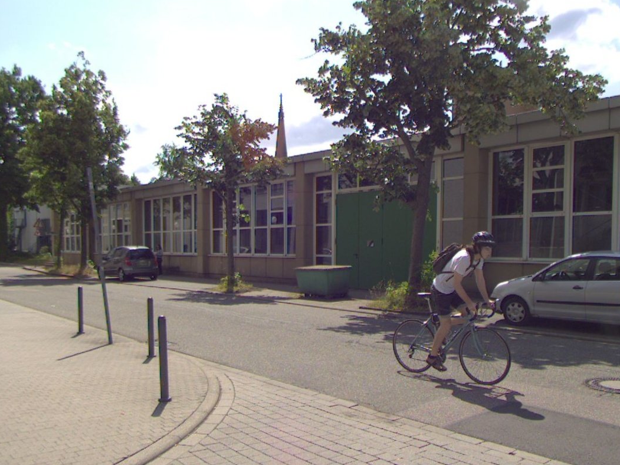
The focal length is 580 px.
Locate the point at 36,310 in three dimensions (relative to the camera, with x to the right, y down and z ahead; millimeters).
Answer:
(-6442, 1760, 13371)

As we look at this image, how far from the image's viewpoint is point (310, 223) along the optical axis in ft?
75.3

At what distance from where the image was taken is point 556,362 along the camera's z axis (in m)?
7.81

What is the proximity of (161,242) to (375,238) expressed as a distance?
53.6 ft

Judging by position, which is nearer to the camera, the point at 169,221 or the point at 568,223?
the point at 568,223

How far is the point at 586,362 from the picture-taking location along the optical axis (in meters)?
7.87

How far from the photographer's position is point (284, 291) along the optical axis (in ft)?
61.5

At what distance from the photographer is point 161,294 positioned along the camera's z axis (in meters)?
17.5

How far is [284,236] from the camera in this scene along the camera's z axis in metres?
24.3

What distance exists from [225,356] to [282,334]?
2.05m

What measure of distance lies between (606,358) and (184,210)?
25993 millimetres

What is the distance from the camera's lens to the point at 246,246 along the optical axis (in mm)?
28022

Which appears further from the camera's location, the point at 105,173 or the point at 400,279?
the point at 105,173

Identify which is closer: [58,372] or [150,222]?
[58,372]

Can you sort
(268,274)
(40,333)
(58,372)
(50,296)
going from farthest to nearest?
(268,274), (50,296), (40,333), (58,372)

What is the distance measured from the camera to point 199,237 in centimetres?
2848

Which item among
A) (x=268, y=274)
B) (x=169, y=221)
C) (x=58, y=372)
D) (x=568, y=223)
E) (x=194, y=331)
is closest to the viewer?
(x=58, y=372)

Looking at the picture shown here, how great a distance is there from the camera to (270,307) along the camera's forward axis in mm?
14287

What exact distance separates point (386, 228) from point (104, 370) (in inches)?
564

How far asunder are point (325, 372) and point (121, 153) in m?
26.4

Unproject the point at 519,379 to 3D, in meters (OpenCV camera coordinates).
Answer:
(2.46, 1.67, 6.83)

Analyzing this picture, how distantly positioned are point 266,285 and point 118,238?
20.5 metres

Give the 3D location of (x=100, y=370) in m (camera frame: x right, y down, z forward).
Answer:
(-2.53, 1.59, 6.81)
